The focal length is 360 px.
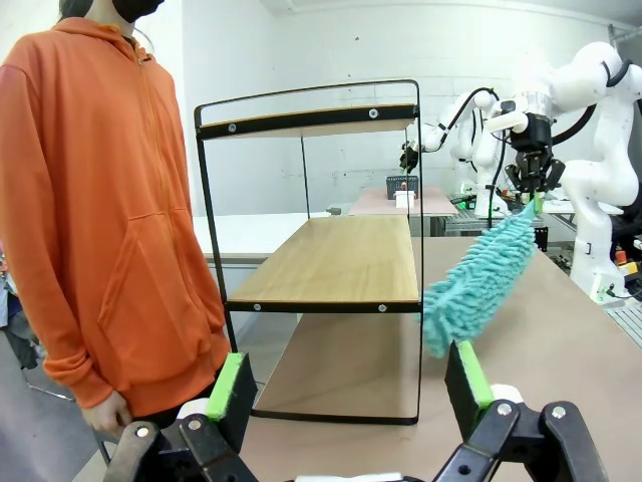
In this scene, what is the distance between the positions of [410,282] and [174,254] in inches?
16.41

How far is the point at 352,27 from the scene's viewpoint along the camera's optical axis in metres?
3.015

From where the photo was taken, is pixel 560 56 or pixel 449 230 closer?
pixel 449 230

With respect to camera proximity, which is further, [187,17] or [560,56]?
[560,56]

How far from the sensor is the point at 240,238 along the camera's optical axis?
4.136ft

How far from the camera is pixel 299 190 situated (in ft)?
11.804

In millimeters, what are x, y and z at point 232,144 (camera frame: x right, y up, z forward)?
(-663, 792, 2342)

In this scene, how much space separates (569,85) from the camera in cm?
52.2

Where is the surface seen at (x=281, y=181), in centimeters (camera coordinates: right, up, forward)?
(-45.4, 75.1, 339.9)

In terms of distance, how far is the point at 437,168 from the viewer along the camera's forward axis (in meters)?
3.318

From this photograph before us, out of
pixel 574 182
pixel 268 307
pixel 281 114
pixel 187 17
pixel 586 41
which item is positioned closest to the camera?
pixel 281 114

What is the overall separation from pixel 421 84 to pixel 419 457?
3.468m

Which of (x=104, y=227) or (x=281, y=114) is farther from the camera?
(x=104, y=227)

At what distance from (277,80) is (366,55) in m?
0.901

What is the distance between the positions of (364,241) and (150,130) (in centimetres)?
41.6

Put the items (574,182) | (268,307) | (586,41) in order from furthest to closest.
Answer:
(586,41) → (574,182) → (268,307)

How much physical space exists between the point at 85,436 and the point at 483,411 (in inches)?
71.76

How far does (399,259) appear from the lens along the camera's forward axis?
44.4cm

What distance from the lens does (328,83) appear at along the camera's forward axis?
321.5 cm

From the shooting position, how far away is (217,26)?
1.973 metres

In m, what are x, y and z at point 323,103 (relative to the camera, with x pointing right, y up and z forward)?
(-0.050, 1.503, 3.284)

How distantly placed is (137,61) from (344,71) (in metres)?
3.058

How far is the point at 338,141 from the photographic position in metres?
3.454
